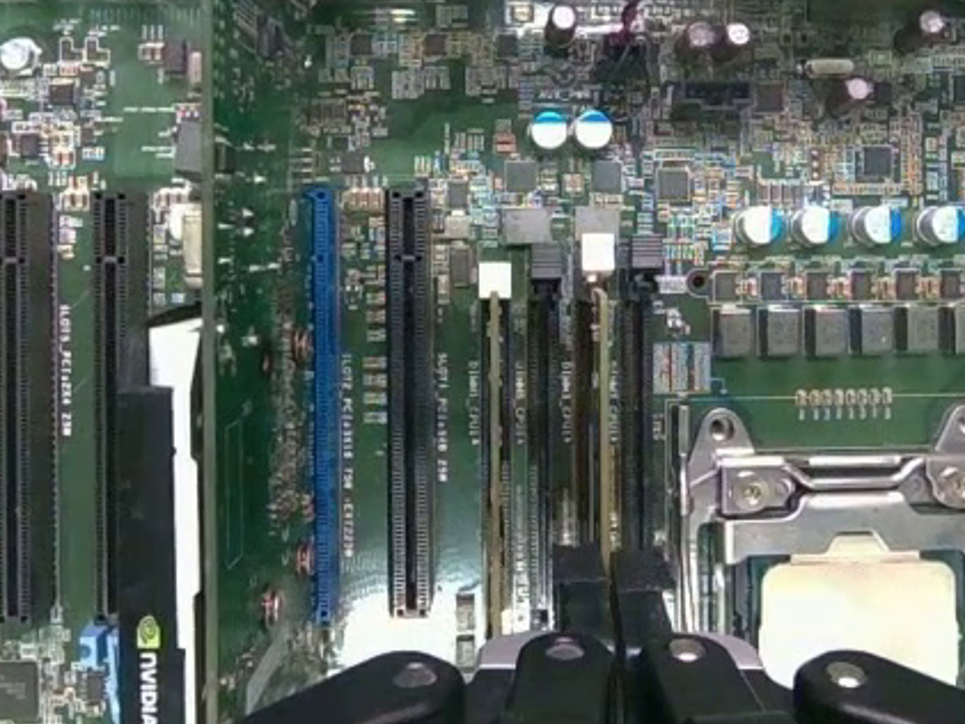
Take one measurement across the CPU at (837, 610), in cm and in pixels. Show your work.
Physical span ≈ 4.3 cm
Opposite edges: (761, 612), (956, 609)
Apparent span = sqrt((956 - 761)^2 + (612 - 609)^2) = 195 px
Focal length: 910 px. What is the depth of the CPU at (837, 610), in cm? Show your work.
Distance = focal length * physical span / apparent span = 910 * 4.3 / 195 = 20.1 cm
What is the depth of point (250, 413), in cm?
14.3
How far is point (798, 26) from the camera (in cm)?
20.4
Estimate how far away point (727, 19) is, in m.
0.20
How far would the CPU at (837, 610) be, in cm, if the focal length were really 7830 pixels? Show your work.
Distance = focal length * physical span / apparent span = 7830 * 4.3 / 195 = 172.7 cm
